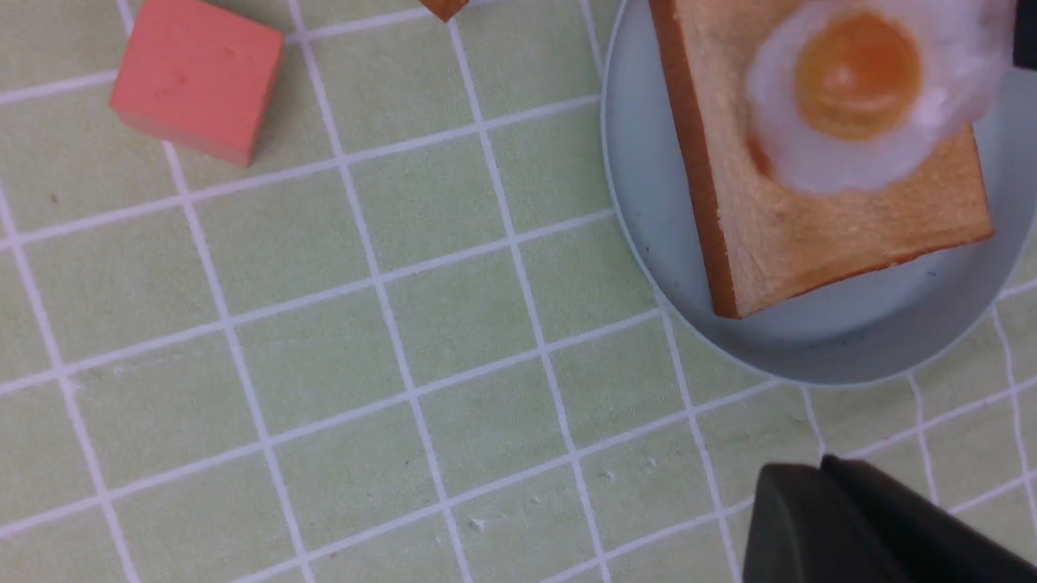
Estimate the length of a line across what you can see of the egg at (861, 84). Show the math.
Real size ≈ 8.4 cm
Endpoints: (745, 84), (1000, 84)
Size in the image = 1000 − 745 = 255 px
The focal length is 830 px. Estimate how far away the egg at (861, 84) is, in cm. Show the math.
Depth = focal length × real size / size in the image = 830 × 8.4 / 255 = 27.3 cm
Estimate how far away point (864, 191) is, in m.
0.302
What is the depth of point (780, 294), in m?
0.295
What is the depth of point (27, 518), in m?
0.244
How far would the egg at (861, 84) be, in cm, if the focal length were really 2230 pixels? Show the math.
Depth = focal length × real size / size in the image = 2230 × 8.4 / 255 = 73.5 cm
